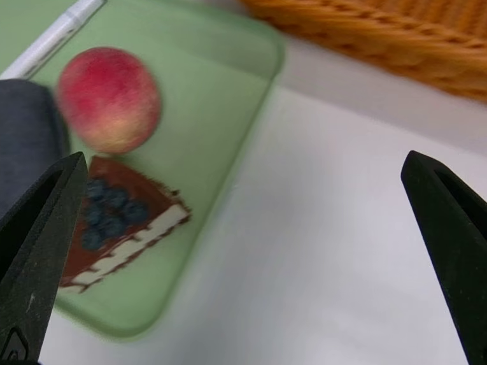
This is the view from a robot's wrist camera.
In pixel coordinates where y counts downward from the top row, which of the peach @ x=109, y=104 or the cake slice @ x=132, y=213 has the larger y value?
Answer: The cake slice
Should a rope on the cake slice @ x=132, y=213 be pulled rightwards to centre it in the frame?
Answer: Yes
